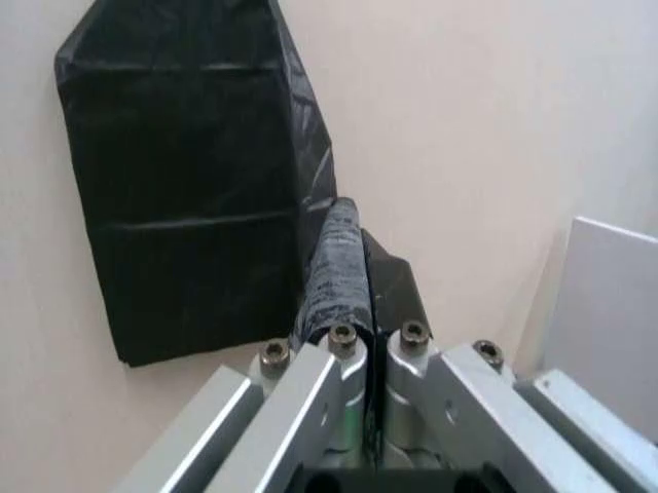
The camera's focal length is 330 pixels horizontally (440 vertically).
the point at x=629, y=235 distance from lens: 705 mm.
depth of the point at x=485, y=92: 588 mm.
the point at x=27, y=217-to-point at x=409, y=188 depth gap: 234 mm.
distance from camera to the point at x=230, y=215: 358 mm.
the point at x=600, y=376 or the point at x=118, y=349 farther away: The point at x=600, y=376.
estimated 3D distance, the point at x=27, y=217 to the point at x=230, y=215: 189 mm.
